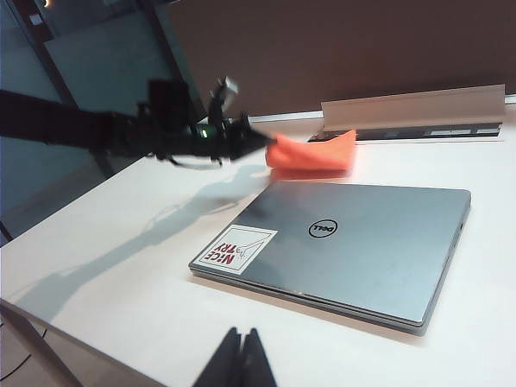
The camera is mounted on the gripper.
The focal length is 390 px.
The laptop located at column 359, row 251 sits fifteen inches from the gripper's fingertips.
